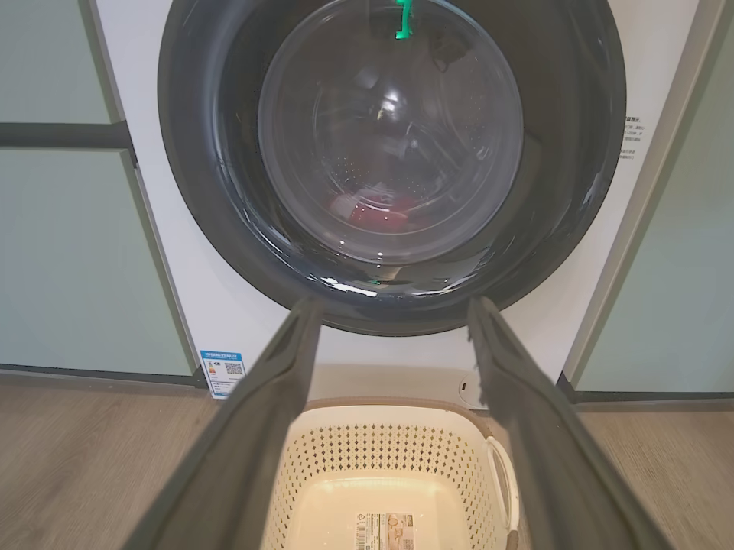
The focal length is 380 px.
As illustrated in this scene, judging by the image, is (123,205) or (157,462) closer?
(123,205)

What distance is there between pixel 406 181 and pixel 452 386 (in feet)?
1.20

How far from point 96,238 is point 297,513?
1.540 feet

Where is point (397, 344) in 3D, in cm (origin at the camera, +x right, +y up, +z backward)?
(4.8, -10.8, -58.9)

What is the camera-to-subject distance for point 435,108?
15.96 inches

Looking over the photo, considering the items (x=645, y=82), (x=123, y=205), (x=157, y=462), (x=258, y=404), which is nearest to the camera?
(x=258, y=404)

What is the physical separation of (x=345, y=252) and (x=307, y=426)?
25.2 cm

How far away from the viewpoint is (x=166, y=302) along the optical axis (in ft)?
1.94

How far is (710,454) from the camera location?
1.981 ft

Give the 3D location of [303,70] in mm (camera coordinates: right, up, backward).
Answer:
(-68, 218, -400)

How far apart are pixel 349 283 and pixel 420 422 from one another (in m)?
0.23

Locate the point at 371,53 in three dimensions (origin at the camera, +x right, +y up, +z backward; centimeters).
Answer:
(0.4, 23.0, -38.3)

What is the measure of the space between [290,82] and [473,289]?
12.71 inches

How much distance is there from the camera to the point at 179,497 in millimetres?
61

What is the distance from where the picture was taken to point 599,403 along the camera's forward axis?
68.2 cm

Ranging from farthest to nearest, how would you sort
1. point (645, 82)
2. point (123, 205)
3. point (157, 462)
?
1. point (157, 462)
2. point (123, 205)
3. point (645, 82)

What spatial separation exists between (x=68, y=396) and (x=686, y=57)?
111.9 centimetres

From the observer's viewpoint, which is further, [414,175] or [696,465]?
[696,465]

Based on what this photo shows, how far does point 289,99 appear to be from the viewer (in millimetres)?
418

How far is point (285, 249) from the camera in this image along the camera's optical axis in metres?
0.49

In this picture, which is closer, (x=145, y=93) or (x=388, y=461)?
(x=145, y=93)

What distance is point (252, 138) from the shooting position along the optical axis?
43.7 centimetres

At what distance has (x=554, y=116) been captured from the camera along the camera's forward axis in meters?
0.37
